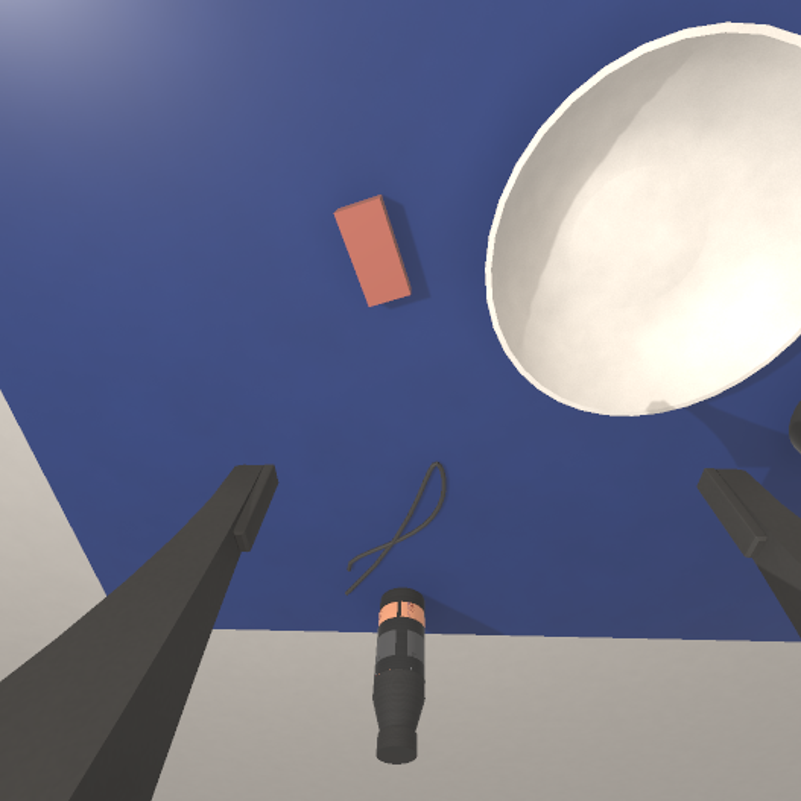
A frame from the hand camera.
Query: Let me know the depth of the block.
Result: 257 mm from the camera.
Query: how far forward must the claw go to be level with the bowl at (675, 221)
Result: It's 205 mm.
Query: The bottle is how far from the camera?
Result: Roughly 369 mm.
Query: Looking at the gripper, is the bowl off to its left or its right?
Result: My answer: right.
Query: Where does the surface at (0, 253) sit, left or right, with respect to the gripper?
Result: Left, no doubt.
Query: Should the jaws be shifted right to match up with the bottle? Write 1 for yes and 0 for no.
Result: 0
